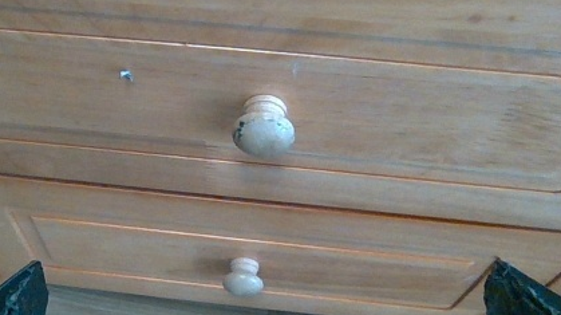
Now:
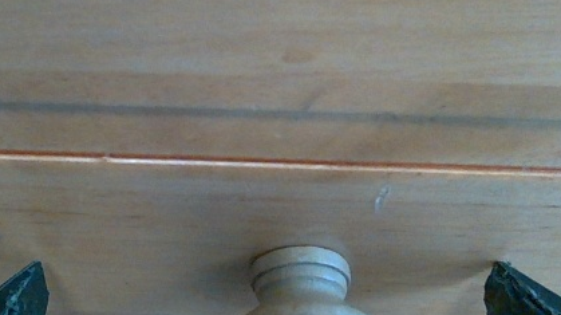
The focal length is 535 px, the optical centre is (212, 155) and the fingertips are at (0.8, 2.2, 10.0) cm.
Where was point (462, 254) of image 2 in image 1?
[335, 103]
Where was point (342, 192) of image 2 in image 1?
[279, 65]
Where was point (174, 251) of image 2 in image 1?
[210, 95]
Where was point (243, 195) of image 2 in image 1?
[239, 64]
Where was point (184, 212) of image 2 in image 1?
[215, 73]
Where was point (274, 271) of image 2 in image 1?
[252, 104]
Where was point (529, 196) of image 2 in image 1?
[355, 70]
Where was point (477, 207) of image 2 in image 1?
[336, 75]
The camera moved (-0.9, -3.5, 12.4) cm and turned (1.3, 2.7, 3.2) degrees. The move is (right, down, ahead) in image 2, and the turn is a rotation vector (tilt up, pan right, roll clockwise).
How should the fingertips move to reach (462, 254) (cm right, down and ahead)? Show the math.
Match in image 1: (335, 103)
Lens distortion: small
Corrected for the turn = (335, 103) rotated by (-1.3, -2.7, -3.2) degrees = (306, 110)
Parallax in x = 306 - 462 = -156 px
Pixels from centre = 306 - 212 = 94 px
Depth = (focal length × move right - pixels from centre × move ahead) / parallax = (535 × (-0.9) - 94 × 12.4) / (-156) = (-481.5 - 1165.6) / (-156) = -1647.1 / (-156) = 10.6 cm
Right of the camera = (x - centre x) × depth / focal length = (462 - 212) × 10.6 / 535 = 5.0 cm
Down from the camera = (y - centre y) × depth / focal length = (254 - 155) × 10.6 / 535 = 2.0 cm
Offset = (right, down, depth) - fingertips = (5.0, 2.0, 10.6) - (0.8, 2.2, 10.0) = (4.2, -0.2, 0.6) cm
Would the fingertips close on that exact spot? maybe
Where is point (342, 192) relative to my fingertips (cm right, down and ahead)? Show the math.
Match in image 1: (279, 65)
Lens distortion: small
Corrected for the turn = (279, 65) rotated by (-1.3, -2.7, -3.2) degrees = (249, 75)
Parallax in y = 75 - 192 = -117 px
Pixels from centre = 75 - 155 = -80 px
Depth = (focal length × move down - pixels from centre × move ahead) / parallax = (535 × (-3.5) - (-80) × 12.4) / (-117) = (-1872.5 - (-992)) / (-117) = -880.5 / (-117) = 7.5 cm
Right of the camera = (x - centre x) × depth / focal length = (342 - 212) × 7.5 / 535 = 1.8 cm
Down from the camera = (y - centre y) × depth / focal length = (192 - 155) × 7.5 / 535 = 0.5 cm
Offset = (right, down, depth) - fingertips = (1.8, 0.5, 7.5) - (0.8, 2.2, 10.0) = (1.0, -1.7, -2.5) cm
Would the fingertips close on that exact spot? no
